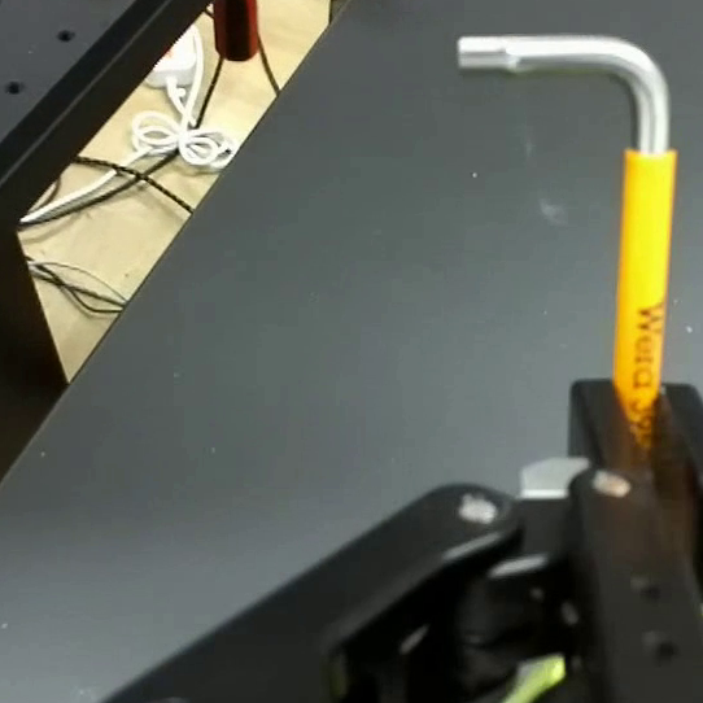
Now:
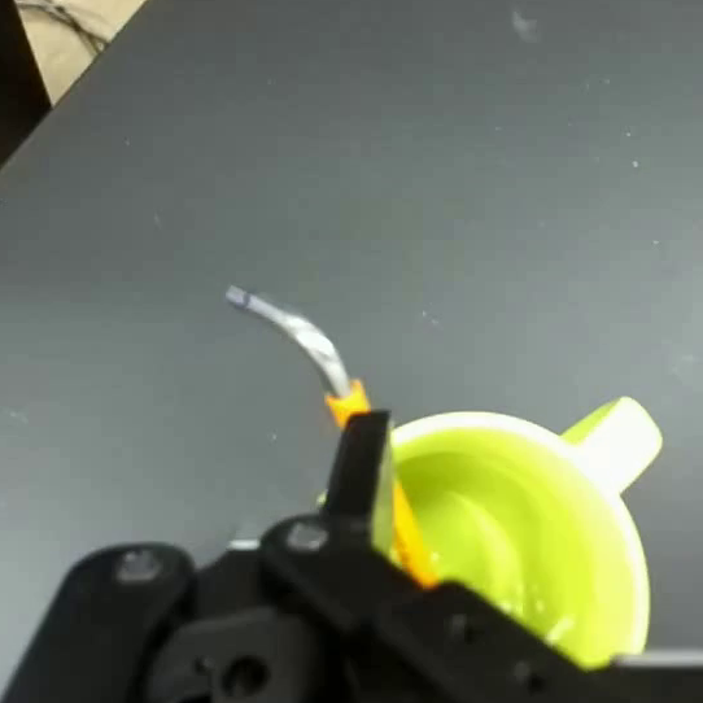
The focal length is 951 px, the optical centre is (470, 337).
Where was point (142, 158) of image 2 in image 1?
[190, 387]
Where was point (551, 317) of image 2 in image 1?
hidden
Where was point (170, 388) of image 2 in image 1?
hidden
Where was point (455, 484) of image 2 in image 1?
hidden
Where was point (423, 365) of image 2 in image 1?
hidden
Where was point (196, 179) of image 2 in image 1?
[249, 401]
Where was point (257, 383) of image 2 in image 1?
hidden
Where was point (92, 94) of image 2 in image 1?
[133, 329]
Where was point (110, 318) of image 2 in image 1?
[174, 562]
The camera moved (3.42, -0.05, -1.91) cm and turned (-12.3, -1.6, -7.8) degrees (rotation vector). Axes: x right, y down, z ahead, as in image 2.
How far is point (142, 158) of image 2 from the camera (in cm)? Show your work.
In image 1: (190, 387)
Lens distortion: small
Corrected for the turn = (190, 387) rotated by (12.3, 1.6, 7.8) degrees = (224, 145)
Disparity in x = 224 - 142 = 82 px
Pixels from centre = 224 - 470 = -246 px
Depth = (focal length · move right - pixels from centre · move ahead) / disparity = (951 · 3.42 - (-246) · (-1.91)) / 82 = (3252.42 - 469.86) / 82 = 2782.56 / 82 = 33.9 cm
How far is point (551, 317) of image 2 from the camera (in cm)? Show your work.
In image 1: hidden, so can't triangulate
Depth by eye ≈ 35.4 cm
